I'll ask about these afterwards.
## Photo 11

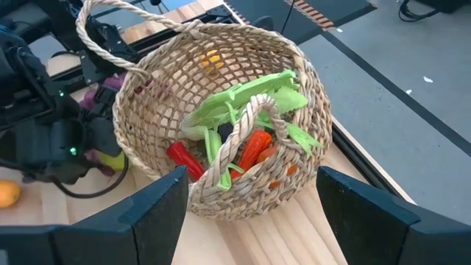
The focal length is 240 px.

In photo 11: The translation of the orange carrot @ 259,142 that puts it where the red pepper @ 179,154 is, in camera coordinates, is 14.3 cm to the left, 2.5 cm down and 8.1 cm forward.
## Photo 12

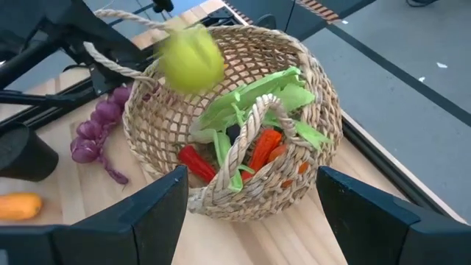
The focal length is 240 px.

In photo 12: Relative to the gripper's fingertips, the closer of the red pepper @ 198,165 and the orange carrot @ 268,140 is the orange carrot.
